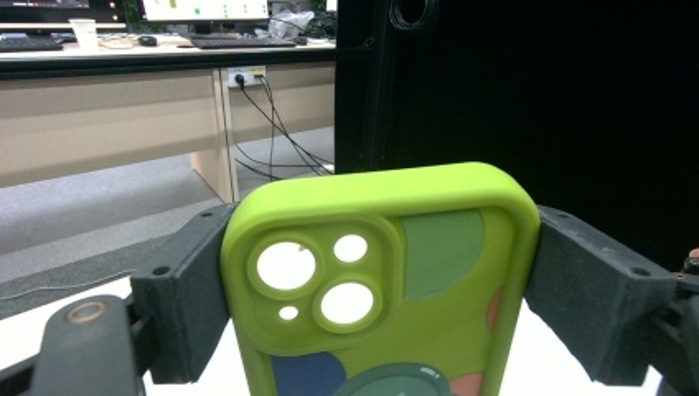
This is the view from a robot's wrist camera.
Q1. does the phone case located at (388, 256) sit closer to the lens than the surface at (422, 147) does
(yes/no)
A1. yes

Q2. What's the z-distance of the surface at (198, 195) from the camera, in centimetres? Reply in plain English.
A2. From the viewpoint of this photo, the surface at (198, 195) is 189.8 cm away.

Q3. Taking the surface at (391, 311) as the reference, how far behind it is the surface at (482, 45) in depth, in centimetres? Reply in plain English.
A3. The depth of the surface at (482, 45) exceeds that of the surface at (391, 311) by 97.9 cm.

